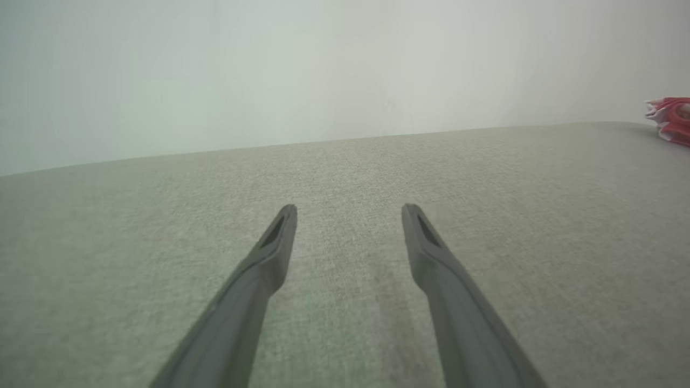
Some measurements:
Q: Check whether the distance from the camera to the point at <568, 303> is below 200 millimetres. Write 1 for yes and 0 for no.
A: 1
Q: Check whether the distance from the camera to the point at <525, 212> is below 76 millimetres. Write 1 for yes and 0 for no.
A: 0
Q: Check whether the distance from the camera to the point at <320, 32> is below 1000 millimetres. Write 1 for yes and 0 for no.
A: 1
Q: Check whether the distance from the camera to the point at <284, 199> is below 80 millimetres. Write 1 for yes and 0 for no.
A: 0
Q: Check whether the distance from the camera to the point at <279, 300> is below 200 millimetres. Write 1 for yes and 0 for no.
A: 1
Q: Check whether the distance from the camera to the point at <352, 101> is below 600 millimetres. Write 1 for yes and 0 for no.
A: 1
